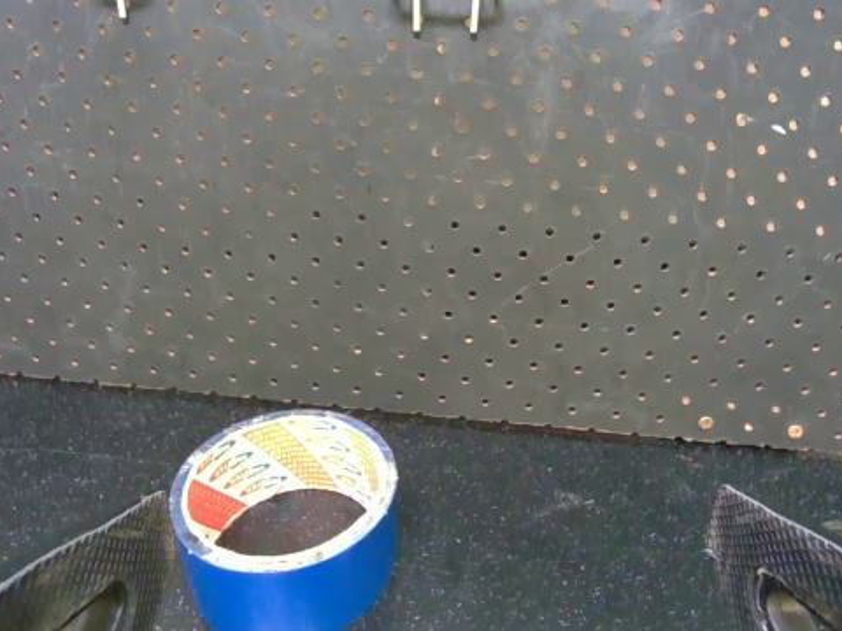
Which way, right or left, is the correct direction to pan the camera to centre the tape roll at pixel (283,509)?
left

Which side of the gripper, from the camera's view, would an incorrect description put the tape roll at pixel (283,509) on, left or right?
right

